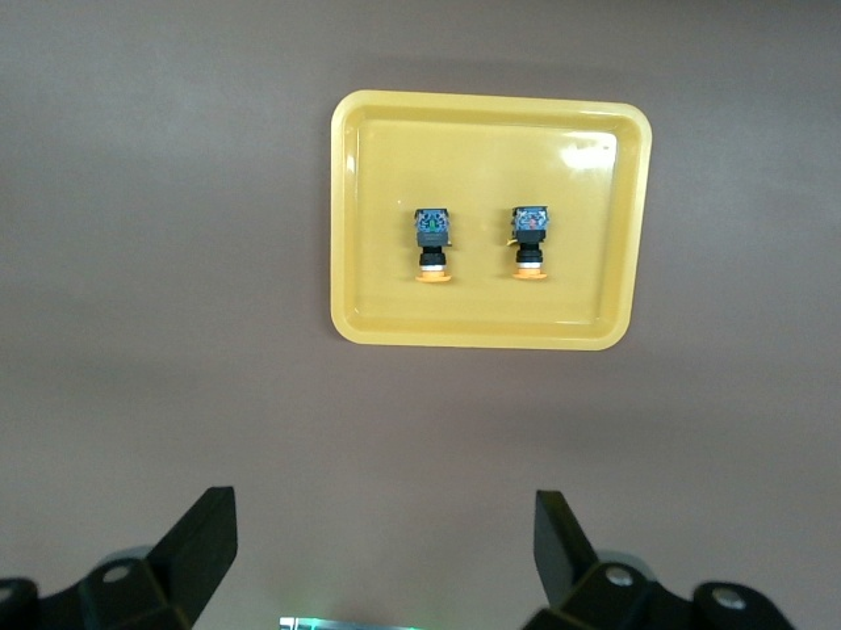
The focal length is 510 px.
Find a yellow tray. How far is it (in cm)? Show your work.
Pixel: (475, 156)
Opposite edges: (332, 215), (640, 227)
Apparent size = sqrt((640 - 332)**2 + (227 - 215)**2) = 308 px
True size ~ 33.2 cm
Depth = focal length * true size / apparent size = 510 * 33.2 / 308 = 55.0 cm
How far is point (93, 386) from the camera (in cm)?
59.0
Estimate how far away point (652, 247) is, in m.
0.578
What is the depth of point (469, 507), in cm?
63.7
